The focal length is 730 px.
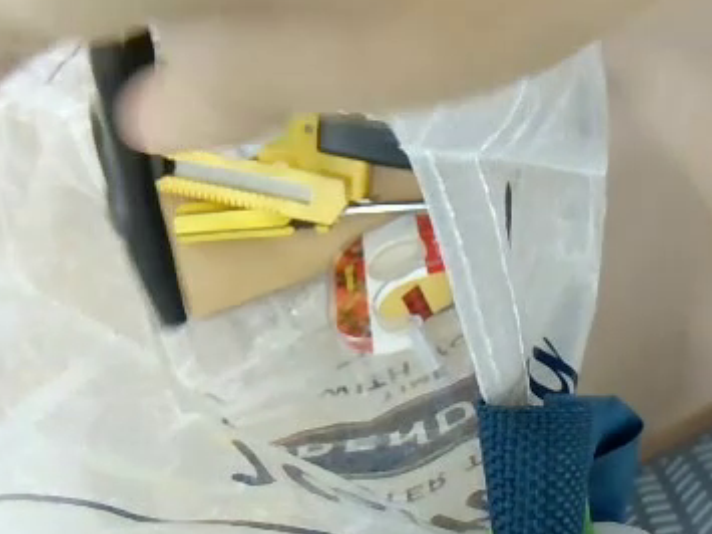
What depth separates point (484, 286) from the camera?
118mm

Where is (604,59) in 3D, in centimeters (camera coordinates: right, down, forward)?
(12.0, -10.5, 33.8)

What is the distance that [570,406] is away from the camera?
0.11 m

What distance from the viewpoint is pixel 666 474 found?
0.31 m

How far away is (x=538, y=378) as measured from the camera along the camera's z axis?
12.3cm

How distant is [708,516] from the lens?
25.6cm

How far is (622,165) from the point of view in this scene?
341 millimetres

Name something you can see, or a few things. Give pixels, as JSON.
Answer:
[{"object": "printed packet", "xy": [388, 284]}, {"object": "yellow utility knife", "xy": [253, 181]}]

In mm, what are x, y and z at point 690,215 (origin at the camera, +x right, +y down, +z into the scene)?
(163, -27, 334)

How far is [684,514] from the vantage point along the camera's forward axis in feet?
0.89

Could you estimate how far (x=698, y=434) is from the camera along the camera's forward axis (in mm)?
335
